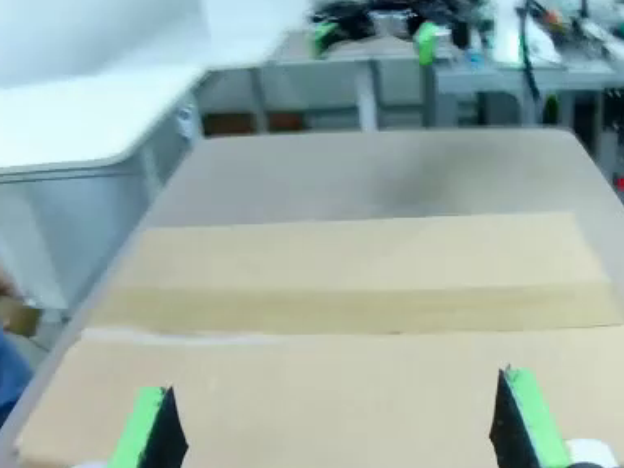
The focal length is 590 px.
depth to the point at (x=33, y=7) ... 176.3 centimetres
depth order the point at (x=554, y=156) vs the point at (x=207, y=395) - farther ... the point at (x=554, y=156)
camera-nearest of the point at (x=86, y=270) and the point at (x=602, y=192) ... the point at (x=602, y=192)
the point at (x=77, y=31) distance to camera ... 202.6 centimetres
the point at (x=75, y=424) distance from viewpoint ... 29.4 centimetres
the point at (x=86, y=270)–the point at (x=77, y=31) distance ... 90.4 centimetres
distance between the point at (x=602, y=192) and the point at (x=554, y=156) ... 11.3 centimetres
